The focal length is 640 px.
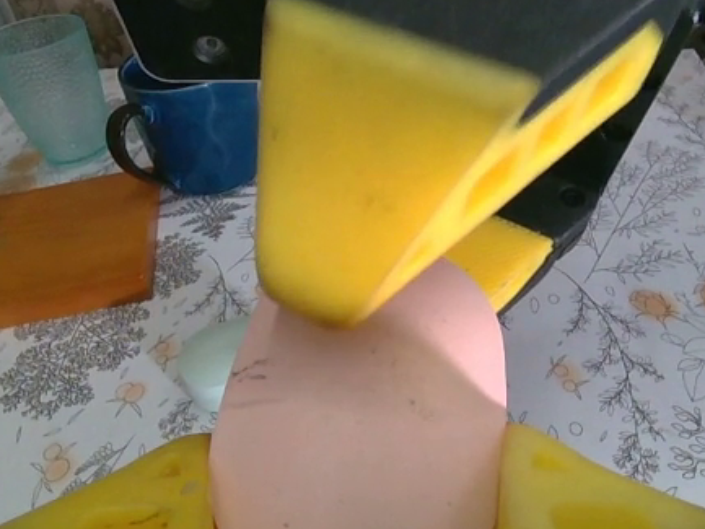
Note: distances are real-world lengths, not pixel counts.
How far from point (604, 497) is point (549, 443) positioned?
0.51 inches

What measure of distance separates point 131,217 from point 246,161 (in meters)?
0.085

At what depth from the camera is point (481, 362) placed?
0.094m

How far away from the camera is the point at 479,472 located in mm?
83

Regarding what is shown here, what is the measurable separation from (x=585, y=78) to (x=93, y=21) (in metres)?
0.710

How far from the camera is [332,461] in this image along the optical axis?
82mm

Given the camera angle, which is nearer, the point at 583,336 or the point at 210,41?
the point at 210,41

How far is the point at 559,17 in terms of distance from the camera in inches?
2.78

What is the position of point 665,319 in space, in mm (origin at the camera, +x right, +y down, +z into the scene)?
(156, 28, 318)

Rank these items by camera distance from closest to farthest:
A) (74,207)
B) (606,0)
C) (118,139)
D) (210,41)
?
(606,0) < (210,41) < (118,139) < (74,207)

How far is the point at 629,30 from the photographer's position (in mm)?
74

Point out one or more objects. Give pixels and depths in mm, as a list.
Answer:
- round pink charging case (359,451): 82 mm
- mint case (212,362): 293 mm

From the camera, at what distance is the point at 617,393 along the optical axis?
289 mm

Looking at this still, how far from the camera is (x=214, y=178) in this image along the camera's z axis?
0.430 meters

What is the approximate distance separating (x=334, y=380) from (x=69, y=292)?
0.313 m

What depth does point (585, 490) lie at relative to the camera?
0.073 m

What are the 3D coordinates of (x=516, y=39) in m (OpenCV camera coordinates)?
(0.018, -0.025, 0.069)

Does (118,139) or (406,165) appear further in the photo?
(118,139)
